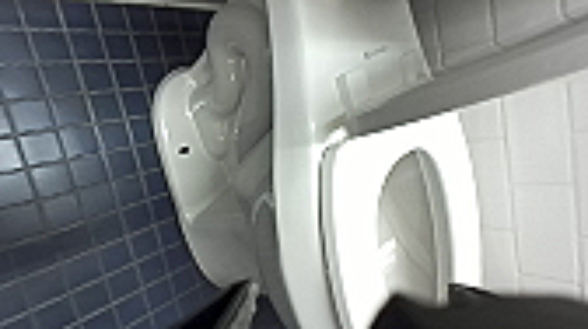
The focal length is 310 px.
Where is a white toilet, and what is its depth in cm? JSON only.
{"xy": [327, 211], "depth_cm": 29.5}
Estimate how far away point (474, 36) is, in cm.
52.8
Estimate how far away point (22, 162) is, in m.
0.479
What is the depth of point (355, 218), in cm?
31.0
